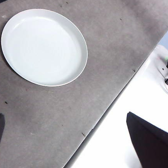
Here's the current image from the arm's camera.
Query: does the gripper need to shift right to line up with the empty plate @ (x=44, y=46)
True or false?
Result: False
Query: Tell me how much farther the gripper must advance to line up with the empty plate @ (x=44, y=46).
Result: 281 millimetres
